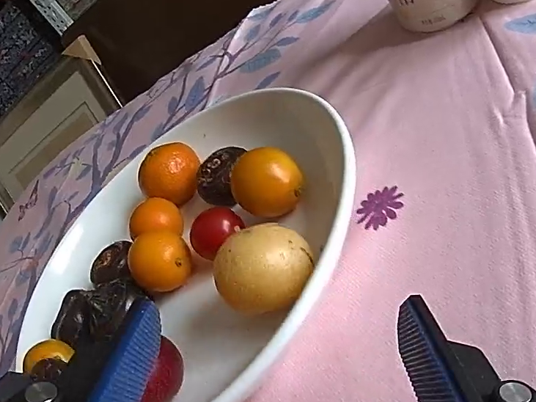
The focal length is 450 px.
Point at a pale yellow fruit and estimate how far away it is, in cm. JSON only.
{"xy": [263, 266], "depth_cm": 17.9}
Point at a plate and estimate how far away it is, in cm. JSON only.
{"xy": [226, 349], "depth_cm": 20.3}
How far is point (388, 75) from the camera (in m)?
0.288
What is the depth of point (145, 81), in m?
1.184
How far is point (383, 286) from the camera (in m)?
0.185
